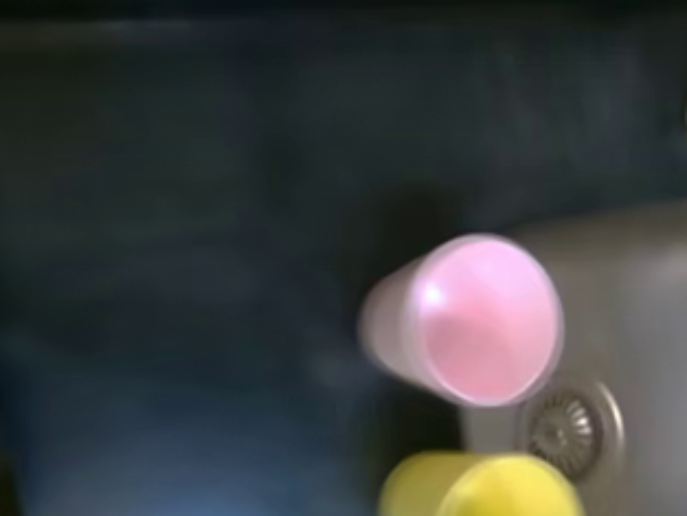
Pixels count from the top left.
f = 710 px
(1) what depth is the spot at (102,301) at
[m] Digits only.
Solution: 0.36
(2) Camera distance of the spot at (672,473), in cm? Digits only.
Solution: 50
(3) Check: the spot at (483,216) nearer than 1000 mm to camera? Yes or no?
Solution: yes
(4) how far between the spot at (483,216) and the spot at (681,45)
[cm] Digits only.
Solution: 22
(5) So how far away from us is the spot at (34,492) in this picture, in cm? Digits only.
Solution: 33
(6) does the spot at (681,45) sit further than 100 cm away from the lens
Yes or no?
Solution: no
